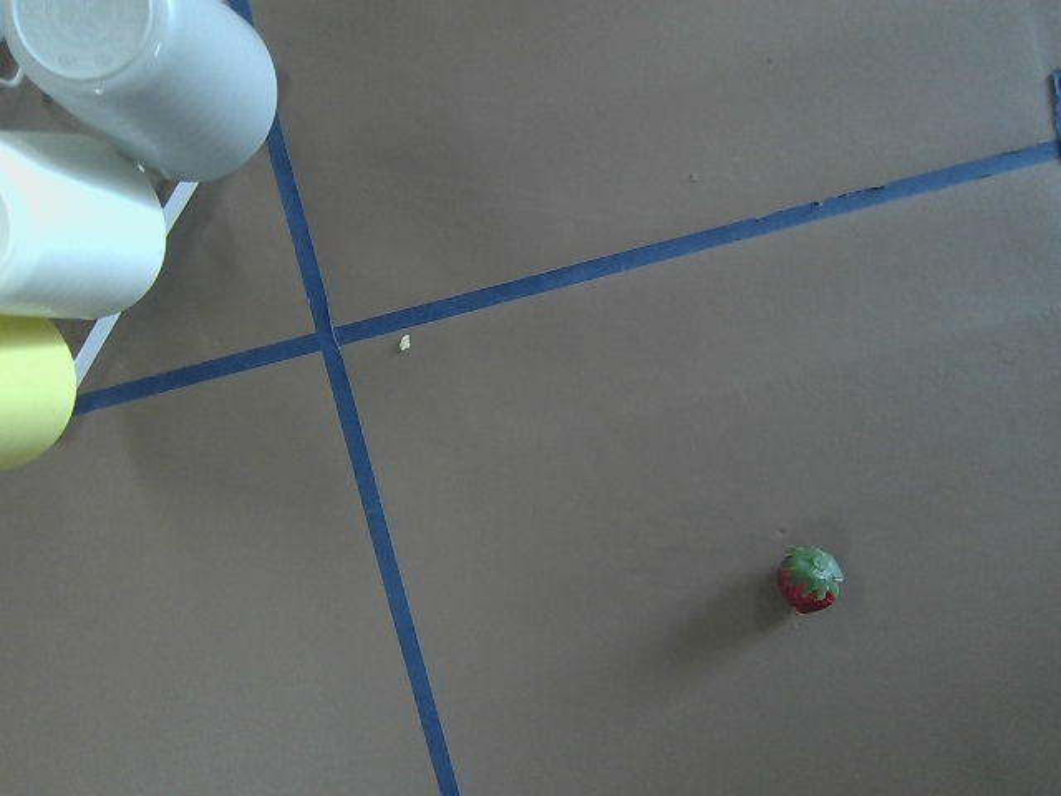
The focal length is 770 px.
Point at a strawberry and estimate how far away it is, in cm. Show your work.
Location: (808, 572)
Endpoints: (794, 608), (822, 551)
Apparent size = √((822 - 794)² + (608 - 551)²) = 64 px
Physical size ≈ 3.2 cm
Distance = focal length × physical size / apparent size = 770 × 3.2 / 64 = 38.5 cm
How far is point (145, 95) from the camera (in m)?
0.261
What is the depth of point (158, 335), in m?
0.403
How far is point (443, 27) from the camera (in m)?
0.397
